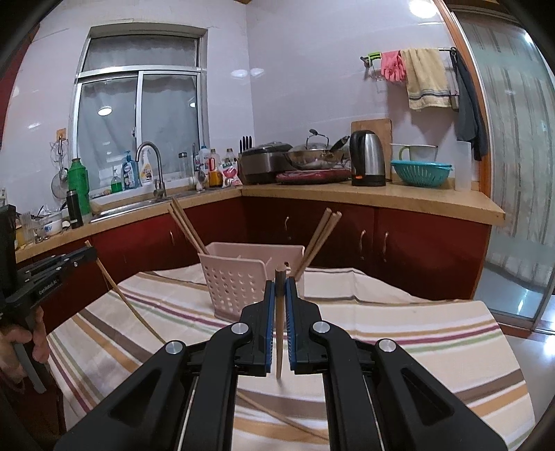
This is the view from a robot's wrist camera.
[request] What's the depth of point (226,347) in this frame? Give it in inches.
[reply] 2.6 inches.
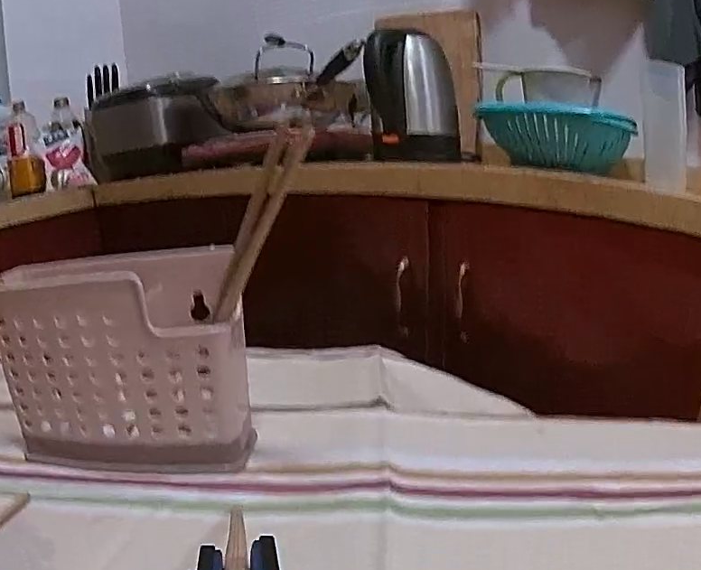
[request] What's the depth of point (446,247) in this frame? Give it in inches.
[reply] 27.5 inches.
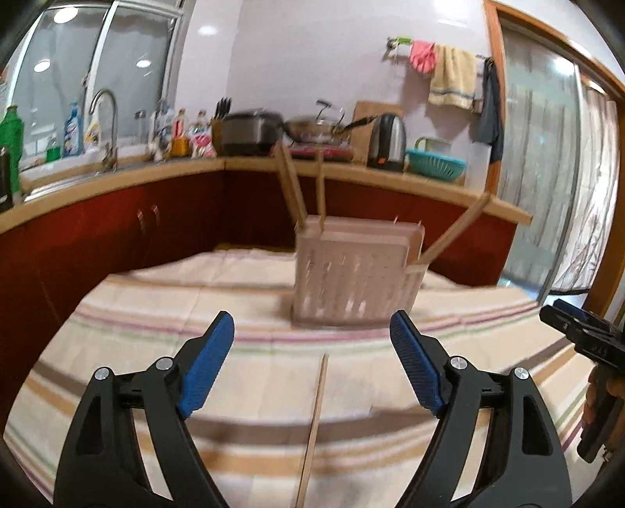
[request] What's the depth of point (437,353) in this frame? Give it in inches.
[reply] 3.1 inches.
